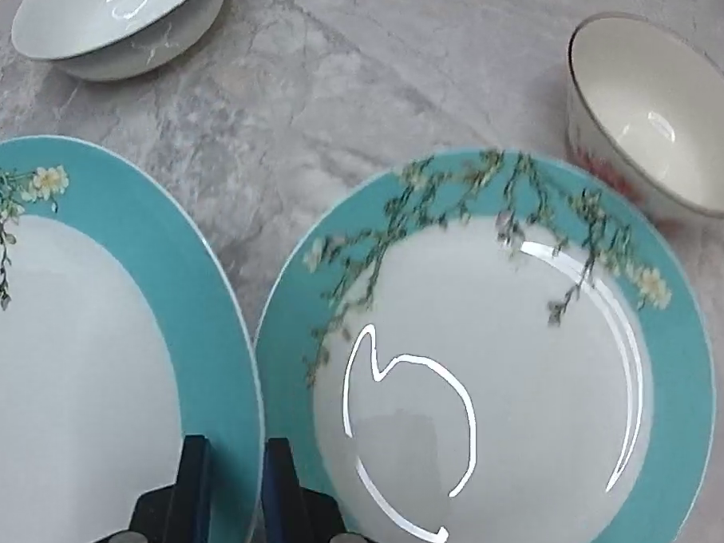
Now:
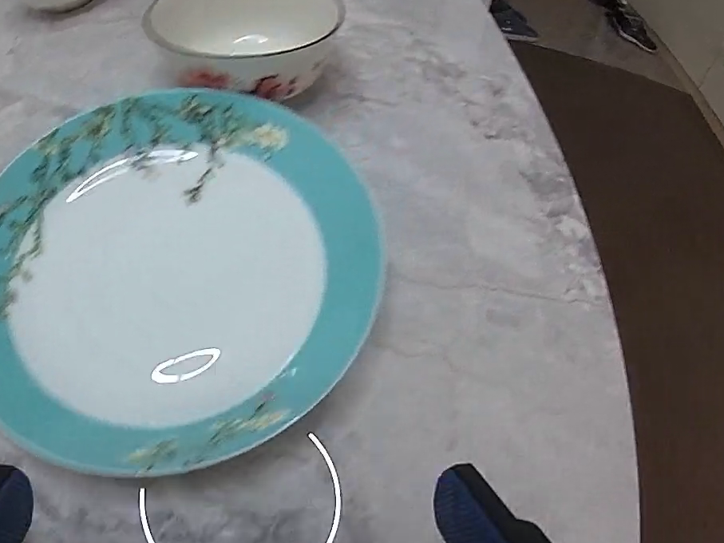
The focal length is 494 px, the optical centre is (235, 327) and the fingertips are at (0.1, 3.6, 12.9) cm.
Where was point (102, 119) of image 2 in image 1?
[488, 167]
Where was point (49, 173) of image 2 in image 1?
[405, 210]
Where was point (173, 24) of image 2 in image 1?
[591, 76]
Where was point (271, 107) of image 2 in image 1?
[665, 249]
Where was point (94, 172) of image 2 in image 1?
[456, 226]
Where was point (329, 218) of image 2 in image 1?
[663, 416]
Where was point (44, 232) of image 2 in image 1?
[379, 281]
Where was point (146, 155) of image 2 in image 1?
[518, 230]
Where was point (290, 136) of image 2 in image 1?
[671, 299]
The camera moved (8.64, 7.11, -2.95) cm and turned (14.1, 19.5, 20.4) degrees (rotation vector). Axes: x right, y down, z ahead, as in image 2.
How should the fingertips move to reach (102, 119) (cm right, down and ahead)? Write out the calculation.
Match in image 1: (488, 167)
Lens distortion: too large to triangulate
Depth by eye: about 23.6 cm
Right of the camera: about -7.0 cm
Down from the camera: about -10.9 cm
Offset = (right, down, depth) - fingertips = (-7.0, -10.9, 23.6) - (0.1, 3.6, 12.9) = (-7.1, -14.5, 10.7) cm
Would the fingertips close on that exact spot? no
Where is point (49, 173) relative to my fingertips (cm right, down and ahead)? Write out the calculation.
Match in image 1: (405, 210)
Lens distortion: too large to triangulate
Depth by eye: about 23.4 cm
Right of the camera: about -9.6 cm
Down from the camera: about -8.0 cm
Offset = (right, down, depth) - fingertips = (-9.6, -8.0, 23.4) - (0.1, 3.6, 12.9) = (-9.7, -11.6, 10.5) cm
Would the fingertips close on that exact spot? no
